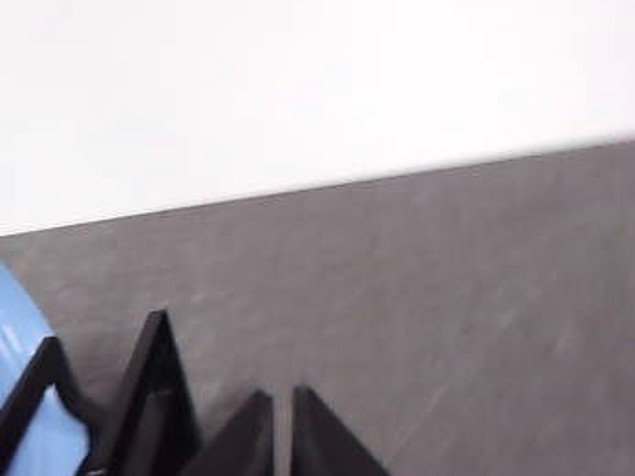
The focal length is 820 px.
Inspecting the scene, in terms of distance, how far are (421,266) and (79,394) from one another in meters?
0.25

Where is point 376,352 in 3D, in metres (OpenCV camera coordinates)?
(0.033, 0.064, 0.467)

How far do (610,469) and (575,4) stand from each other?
42.7 centimetres

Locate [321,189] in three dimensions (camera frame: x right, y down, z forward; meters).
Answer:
(0.003, -0.043, 0.734)

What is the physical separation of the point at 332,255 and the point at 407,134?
0.17 meters

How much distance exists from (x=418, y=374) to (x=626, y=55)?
15.04 inches

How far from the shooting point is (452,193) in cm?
67.4

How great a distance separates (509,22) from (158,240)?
1.110 feet

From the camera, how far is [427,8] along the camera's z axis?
26.26 inches

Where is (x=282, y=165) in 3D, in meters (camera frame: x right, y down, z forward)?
(-0.031, -0.065, 0.736)

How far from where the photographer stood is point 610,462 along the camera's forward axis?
35.6 centimetres

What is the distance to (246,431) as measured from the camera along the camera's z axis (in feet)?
0.35

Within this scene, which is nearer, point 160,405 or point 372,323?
point 160,405

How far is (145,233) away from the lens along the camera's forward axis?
2.336ft

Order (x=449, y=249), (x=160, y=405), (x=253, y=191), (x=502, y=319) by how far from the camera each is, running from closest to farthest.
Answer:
(x=160, y=405)
(x=502, y=319)
(x=449, y=249)
(x=253, y=191)

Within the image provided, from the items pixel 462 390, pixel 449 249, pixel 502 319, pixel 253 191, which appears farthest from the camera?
pixel 253 191

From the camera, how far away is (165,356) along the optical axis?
0.38 m

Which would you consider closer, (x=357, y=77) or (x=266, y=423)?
(x=266, y=423)

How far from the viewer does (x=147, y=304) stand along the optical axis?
575 mm

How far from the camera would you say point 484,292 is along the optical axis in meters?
0.51

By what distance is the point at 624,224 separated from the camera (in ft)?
1.85

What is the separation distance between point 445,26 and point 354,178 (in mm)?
156

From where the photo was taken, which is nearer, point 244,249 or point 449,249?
point 449,249
